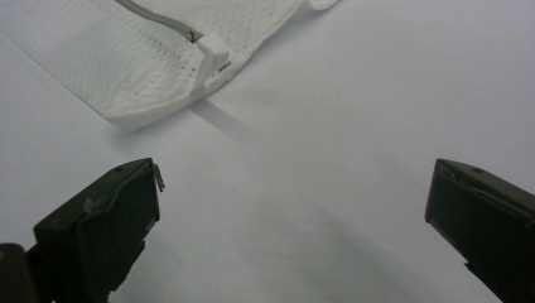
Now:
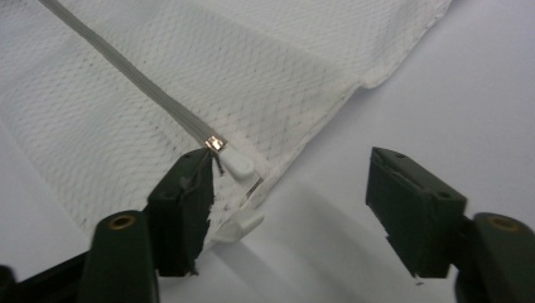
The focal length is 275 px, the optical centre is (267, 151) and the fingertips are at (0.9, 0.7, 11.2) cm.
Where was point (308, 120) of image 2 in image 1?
[266, 23]
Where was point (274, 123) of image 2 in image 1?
[240, 24]
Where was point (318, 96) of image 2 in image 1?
[273, 6]
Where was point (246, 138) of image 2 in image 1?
[219, 35]
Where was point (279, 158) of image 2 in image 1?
[243, 50]
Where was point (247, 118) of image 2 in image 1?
[219, 20]
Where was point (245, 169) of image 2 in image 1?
[218, 49]
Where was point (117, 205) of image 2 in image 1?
[116, 71]
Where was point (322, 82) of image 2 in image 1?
out of view
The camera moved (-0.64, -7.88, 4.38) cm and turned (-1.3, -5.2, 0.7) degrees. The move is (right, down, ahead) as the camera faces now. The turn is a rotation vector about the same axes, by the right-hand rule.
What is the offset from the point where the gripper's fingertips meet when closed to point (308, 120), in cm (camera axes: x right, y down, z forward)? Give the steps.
Same point in image 1: (266, 23)
Lens distortion: small
Corrected for the turn = (266, 23) rotated by (1.3, 5.2, -0.7) degrees = (290, 15)
Disparity in y = 15 − 120 = -105 px
Pixels from centre = 15 − 151 = -136 px
Depth = (focal length × move down − pixels from centre × move ahead) / disparity = (275 × (-7.88) − (-136) × 4.38) / (-105) = (-2167 − (-595.68)) / (-105) = -1571.32 / (-105) = 15.0 cm
Right of the camera = (x − centre x) × depth / focal length = (308 − 267) × 15.0 / 275 = 2.2 cm
Down from the camera = (y − centre y) × depth / focal length = (120 − 151) × 15.0 / 275 = -1.7 cm
Offset = (right, down, depth) − fingertips = (2.2, -1.7, 15.0) − (0.9, 0.7, 11.2) = (1.3, -2.4, 3.8) cm
Between the fingers? no
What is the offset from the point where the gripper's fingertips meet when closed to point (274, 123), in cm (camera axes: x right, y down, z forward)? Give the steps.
Same point in image 1: (240, 24)
Lens distortion: small
Corrected for the turn = (240, 24) rotated by (1.3, 5.2, -0.7) degrees = (263, 17)
Disparity in y = 17 − 123 = -106 px
Pixels from centre = 17 − 151 = -134 px
Depth = (focal length × move down − pixels from centre × move ahead) / disparity = (275 × (-7.88) − (-134) × 4.38) / (-106) = (-2167 − (-586.92)) / (-106) = -1580.08 / (-106) = 14.9 cm
Right of the camera = (x − centre x) × depth / focal length = (274 − 267) × 14.9 / 275 = 0.4 cm
Down from the camera = (y − centre y) × depth / focal length = (123 − 151) × 14.9 / 275 = -1.5 cm
Offset = (right, down, depth) − fingertips = (0.4, -1.5, 14.9) − (0.9, 0.7, 11.2) = (-0.5, -2.2, 3.7) cm
Between the fingers? no
